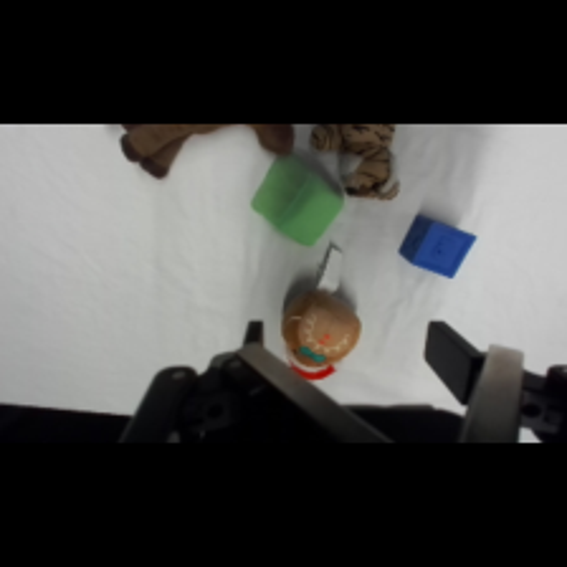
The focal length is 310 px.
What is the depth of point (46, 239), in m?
0.427
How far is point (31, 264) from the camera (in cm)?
44.1
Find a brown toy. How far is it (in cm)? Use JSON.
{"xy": [373, 178], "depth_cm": 33.8}
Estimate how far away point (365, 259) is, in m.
0.416
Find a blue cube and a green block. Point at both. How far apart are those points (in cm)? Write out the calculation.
Blue cube: at (429, 244), depth ≈ 35.2 cm
Green block: at (302, 206), depth ≈ 35.2 cm
Gap in the image plane ≈ 15.2 cm
Depth gap = 35.2 − 35.2 = 0.0 cm
Distance = √(gap in the image plane² + depth gap²) = √(15.2² + 0.0²) = 15.2 cm
